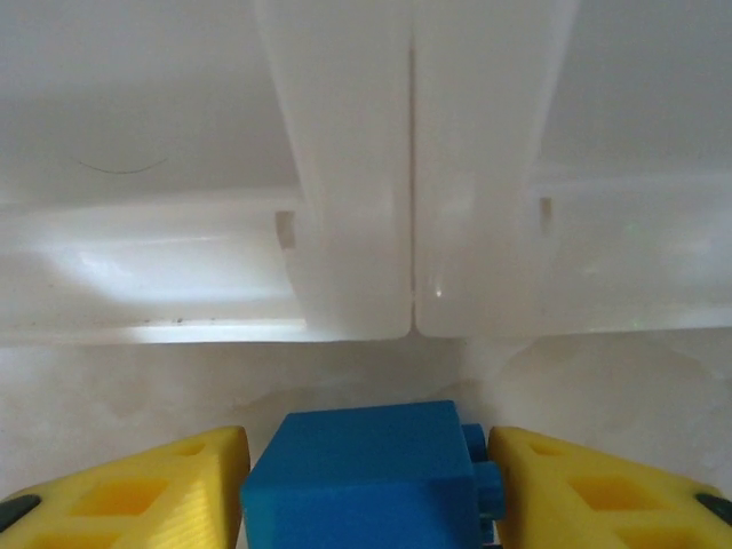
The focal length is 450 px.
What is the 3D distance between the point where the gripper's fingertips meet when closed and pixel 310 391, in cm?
1.9

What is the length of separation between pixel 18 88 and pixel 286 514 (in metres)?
0.107

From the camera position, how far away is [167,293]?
2.49 inches

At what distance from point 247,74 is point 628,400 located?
10.8 centimetres

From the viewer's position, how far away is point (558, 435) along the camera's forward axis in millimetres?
100

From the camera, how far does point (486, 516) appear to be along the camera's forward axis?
75 mm

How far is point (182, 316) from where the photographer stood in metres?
0.067

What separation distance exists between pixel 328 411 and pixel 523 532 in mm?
45

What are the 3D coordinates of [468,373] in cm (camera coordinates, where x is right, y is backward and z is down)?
(2.3, -10.0, 2.1)

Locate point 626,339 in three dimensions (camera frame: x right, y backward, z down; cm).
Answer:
(5.6, -9.6, 1.3)

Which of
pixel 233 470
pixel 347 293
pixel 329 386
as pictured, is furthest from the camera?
pixel 329 386

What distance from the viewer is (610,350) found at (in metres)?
0.097

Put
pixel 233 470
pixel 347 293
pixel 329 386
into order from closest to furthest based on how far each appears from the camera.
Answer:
pixel 347 293 < pixel 233 470 < pixel 329 386

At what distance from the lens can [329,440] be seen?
87 millimetres

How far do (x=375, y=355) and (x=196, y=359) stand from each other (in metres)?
0.042

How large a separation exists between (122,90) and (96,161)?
0.055 ft

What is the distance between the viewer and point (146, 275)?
6.0cm

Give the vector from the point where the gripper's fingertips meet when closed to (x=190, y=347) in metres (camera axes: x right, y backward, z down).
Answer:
(-0.042, -0.011, -0.019)

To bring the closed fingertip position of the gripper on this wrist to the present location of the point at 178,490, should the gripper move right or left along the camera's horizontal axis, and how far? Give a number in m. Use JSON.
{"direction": "left", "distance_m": 0.028}

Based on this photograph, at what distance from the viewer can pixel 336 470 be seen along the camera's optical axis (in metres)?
0.076

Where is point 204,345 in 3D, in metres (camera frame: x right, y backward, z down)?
(-0.038, -0.104, 0.015)

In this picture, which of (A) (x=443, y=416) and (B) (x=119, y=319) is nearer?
(B) (x=119, y=319)

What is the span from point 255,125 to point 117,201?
0.119 ft

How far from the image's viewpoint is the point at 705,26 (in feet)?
0.285

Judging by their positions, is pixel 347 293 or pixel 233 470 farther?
pixel 233 470

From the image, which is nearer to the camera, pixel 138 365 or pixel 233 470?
pixel 233 470
